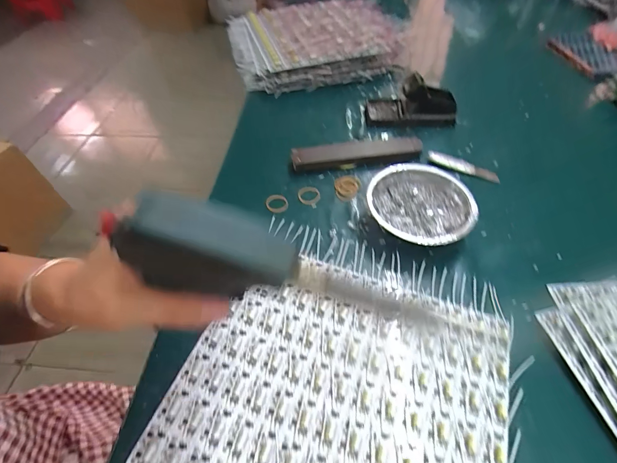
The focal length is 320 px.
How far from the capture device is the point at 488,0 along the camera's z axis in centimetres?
100.5

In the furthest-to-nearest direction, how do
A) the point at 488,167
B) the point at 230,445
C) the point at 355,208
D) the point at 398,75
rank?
the point at 398,75, the point at 488,167, the point at 355,208, the point at 230,445

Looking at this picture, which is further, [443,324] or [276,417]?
[443,324]

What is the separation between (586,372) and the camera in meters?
0.292

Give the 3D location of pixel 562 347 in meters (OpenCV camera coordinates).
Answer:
(0.244, 0.112, 0.310)

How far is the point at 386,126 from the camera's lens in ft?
1.831

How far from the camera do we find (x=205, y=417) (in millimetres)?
285

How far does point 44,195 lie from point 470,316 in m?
1.405

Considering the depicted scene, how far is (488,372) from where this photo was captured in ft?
0.996

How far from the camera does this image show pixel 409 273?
379mm

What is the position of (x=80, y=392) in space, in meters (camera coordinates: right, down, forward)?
(-0.273, 0.192, 0.384)

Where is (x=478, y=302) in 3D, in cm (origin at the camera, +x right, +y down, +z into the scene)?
(18.4, 7.7, 34.9)

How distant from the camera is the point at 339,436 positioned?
0.274 metres

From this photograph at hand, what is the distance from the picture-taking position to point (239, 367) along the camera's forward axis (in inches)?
12.25

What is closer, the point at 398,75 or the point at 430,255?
the point at 430,255

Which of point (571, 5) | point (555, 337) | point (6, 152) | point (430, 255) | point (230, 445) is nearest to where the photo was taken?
point (230, 445)

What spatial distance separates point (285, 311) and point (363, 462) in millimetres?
151

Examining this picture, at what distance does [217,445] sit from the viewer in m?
0.273

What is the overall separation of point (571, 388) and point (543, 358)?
0.099ft

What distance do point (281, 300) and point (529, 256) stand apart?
30.1cm

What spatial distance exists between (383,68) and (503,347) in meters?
0.575

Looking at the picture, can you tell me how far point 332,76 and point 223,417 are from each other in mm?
618

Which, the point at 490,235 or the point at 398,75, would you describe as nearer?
the point at 490,235
